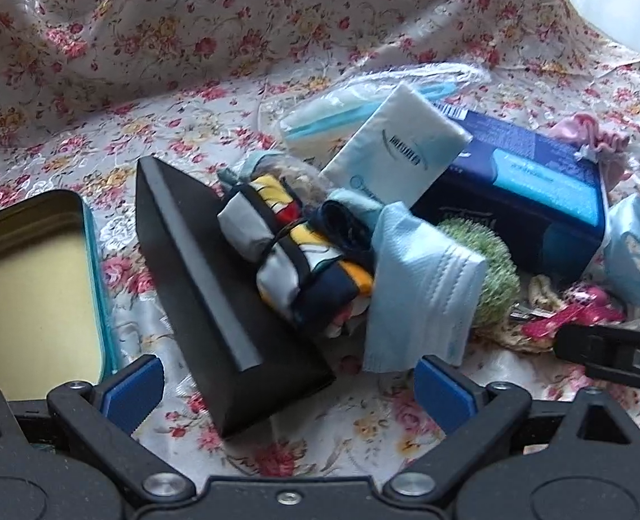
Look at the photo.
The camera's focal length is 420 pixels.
Okay, how far behind the black box at pixel column 220, row 301 does pixel column 405, row 105 sit? (Unit: centimeters)
Answer:
4
What's the depth of pixel column 127, row 422 in this frame? (Unit: centimeters)
Answer:
10
Let me know whether pixel column 143, row 343 is farther from the camera than 10 centimetres. Answer yes or no.
Answer:
yes
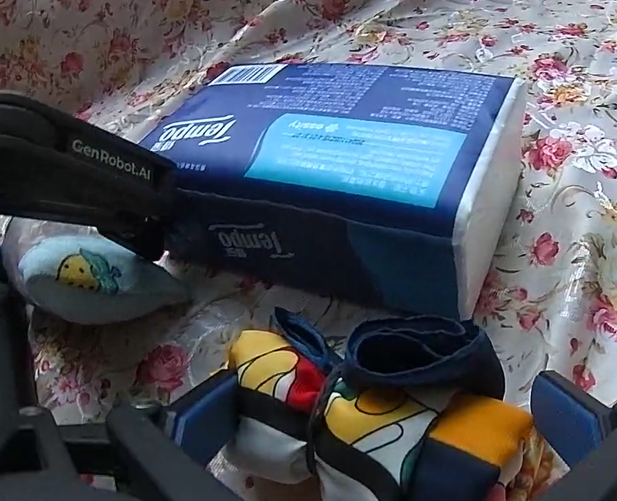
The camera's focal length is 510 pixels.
What's the depth of pixel column 339, row 91 in this frame? (Unit: centimeters)
Answer:
20
Let me know whether pixel column 113, row 3 is farther from the camera than 20 centimetres. Answer yes or no.
Answer:
yes
